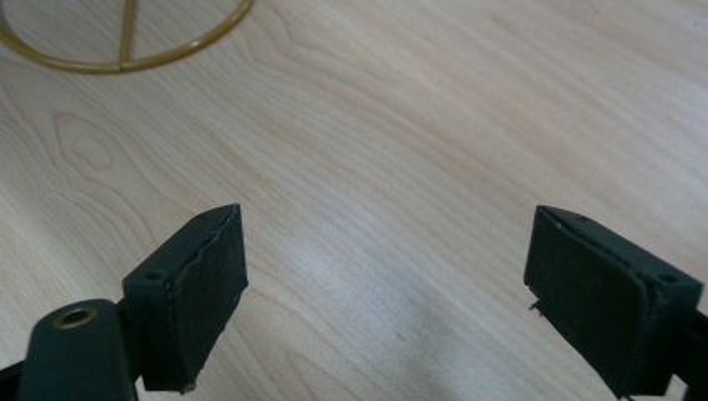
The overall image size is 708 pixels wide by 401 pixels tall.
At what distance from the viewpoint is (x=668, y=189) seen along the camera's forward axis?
182 mm

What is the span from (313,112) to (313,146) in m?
0.021

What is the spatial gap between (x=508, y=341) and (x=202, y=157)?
15.9cm

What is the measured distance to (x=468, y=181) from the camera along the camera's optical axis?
17.8 cm

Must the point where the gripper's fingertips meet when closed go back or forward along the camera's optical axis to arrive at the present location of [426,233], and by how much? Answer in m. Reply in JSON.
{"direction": "forward", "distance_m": 0.053}

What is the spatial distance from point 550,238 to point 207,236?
7.9cm

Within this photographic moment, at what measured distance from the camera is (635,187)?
181mm

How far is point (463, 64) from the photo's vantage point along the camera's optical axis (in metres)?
0.212

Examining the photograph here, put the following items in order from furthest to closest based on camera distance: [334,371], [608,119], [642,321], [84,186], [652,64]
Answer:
[652,64] → [608,119] → [84,186] → [334,371] → [642,321]

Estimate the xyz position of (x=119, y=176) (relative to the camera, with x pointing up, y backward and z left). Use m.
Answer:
(0.011, -0.168, 0.109)

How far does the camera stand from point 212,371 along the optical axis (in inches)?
5.37

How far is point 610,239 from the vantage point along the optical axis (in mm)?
75

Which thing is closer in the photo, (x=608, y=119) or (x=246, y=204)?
(x=246, y=204)

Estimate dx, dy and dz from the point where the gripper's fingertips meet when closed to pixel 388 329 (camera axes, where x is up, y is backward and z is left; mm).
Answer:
(-46, -34, -5)

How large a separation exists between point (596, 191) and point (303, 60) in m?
0.169

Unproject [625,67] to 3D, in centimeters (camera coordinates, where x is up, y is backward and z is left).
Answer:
(8.1, -21.9, -16.5)

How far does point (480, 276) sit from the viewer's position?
0.158 m

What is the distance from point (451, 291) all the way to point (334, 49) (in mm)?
148

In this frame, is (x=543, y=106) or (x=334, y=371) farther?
(x=543, y=106)

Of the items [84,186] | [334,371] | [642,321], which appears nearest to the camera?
[642,321]

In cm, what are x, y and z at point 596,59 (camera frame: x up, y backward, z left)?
(8.6, -22.0, -14.9)

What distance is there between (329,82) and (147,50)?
0.341 feet

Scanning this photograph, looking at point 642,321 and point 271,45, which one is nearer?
point 642,321

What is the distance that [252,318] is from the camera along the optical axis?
0.146 m

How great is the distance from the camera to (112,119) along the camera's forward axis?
0.182 metres

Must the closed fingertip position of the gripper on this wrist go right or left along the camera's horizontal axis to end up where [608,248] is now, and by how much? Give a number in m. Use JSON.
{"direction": "right", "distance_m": 0.042}

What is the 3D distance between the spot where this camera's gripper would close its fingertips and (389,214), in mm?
57
